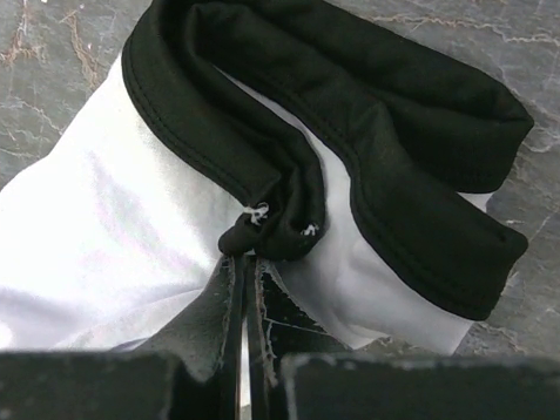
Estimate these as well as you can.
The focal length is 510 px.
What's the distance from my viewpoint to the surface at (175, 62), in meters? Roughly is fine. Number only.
0.14
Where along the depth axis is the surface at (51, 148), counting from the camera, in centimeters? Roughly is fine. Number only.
17
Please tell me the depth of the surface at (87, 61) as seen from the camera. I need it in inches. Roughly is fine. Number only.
6
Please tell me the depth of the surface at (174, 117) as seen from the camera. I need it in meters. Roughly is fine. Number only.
0.14
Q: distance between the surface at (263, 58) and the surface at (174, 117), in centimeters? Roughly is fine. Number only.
3
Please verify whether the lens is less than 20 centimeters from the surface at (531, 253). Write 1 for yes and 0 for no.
1
